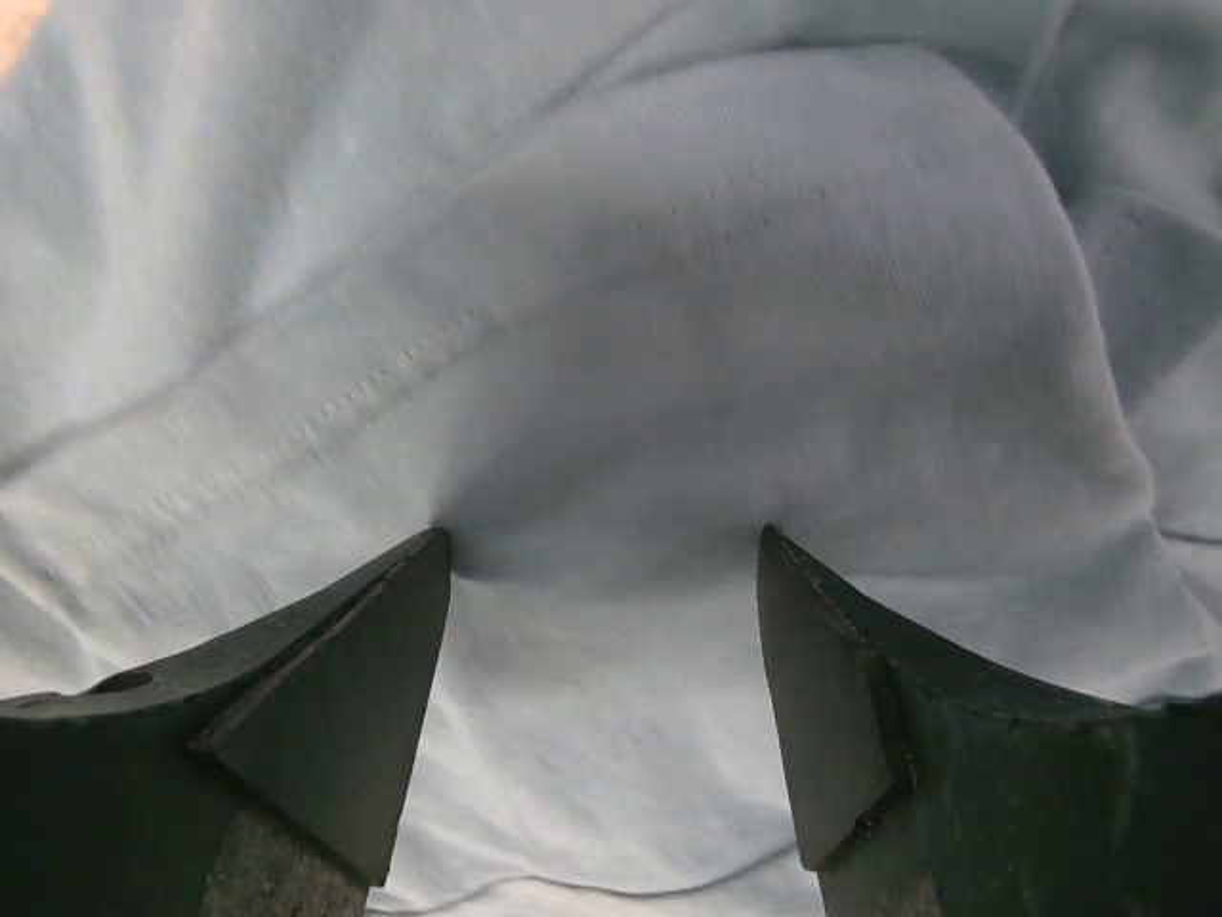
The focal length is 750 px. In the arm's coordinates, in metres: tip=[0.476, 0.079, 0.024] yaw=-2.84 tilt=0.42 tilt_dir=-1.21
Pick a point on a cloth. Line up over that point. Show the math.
Cloth: pixel (592, 287)
Where the gripper would land: (600, 542)
Error right in the image ≈ 0.001 m
Error up in the image ≈ 0.052 m
Image right, in the arm's axes = (cos(yaw), sin(yaw)) = (cos(-2.84), sin(-2.84)) = (-0.955, -0.297)
Image up, in the arm's axes = (-sin(yaw), cos(yaw)) = (0.297, -0.955)
Move = error right × image right + error up × image up = 0.001 × (-0.955, -0.297) + 0.052 × (0.297, -0.955) = (0.014, -0.050) m
New position = tip + move = (0.476, 0.079) + (0.014, -0.050) = (0.490, 0.029) m
Length of the move = √(0.014² + (-0.050)²) = 0.052 m
Lined up before moving (within 0.02 m)? 0.052 ≥ 0.02, so no
